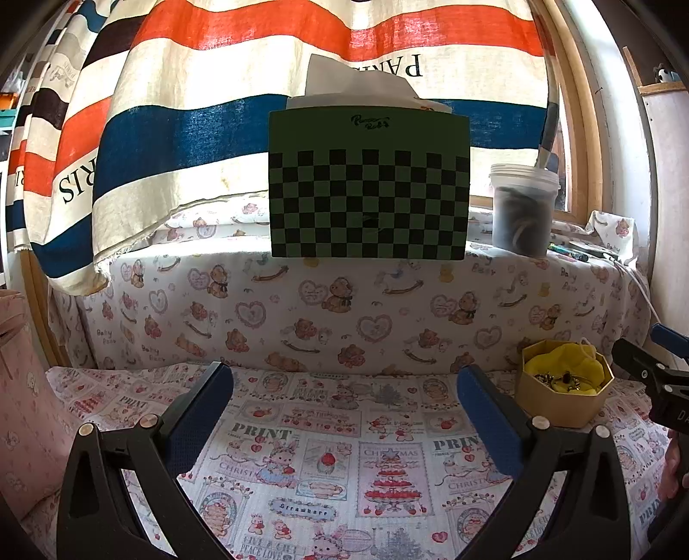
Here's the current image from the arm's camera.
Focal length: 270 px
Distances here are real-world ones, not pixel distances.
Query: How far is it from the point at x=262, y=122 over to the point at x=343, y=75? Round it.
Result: 10 cm
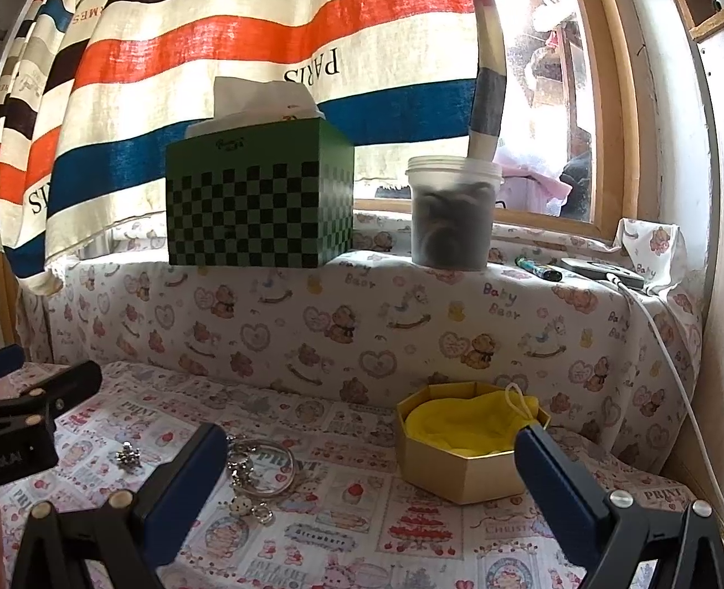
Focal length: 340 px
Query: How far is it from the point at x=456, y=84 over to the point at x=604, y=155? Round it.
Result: 26 cm
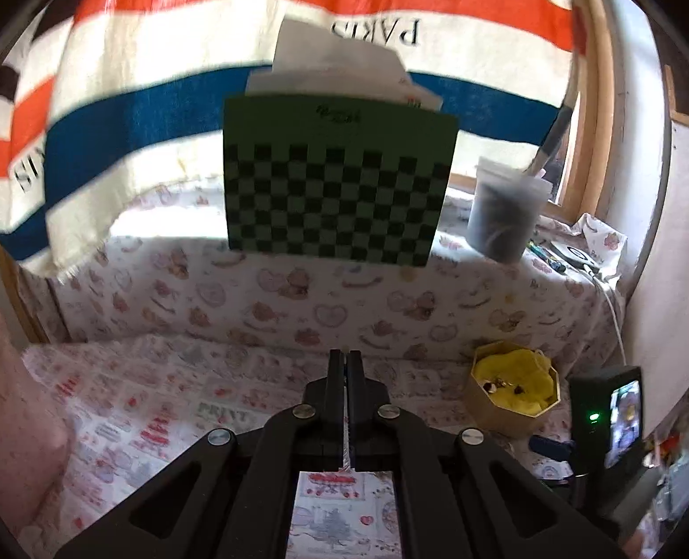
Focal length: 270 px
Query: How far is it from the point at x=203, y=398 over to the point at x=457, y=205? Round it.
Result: 38 cm
